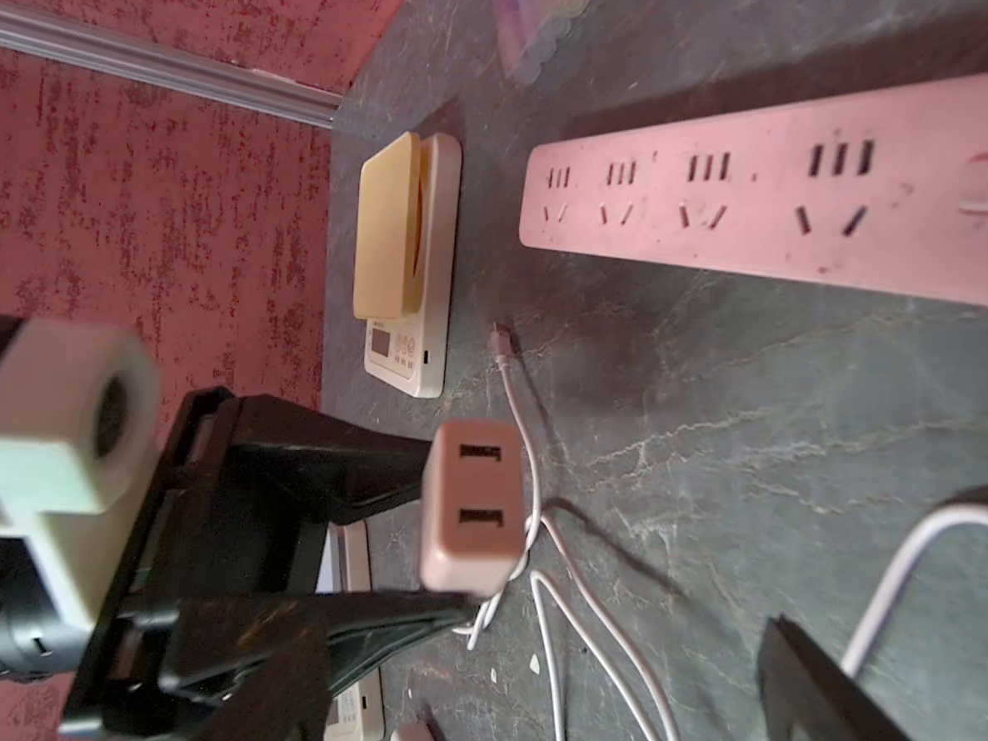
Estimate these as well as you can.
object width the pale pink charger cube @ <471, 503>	2.9 centimetres.
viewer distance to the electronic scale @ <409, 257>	38.9 centimetres.
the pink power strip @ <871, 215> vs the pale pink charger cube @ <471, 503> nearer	The pink power strip.
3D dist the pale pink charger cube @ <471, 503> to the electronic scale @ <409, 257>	26.3 centimetres.
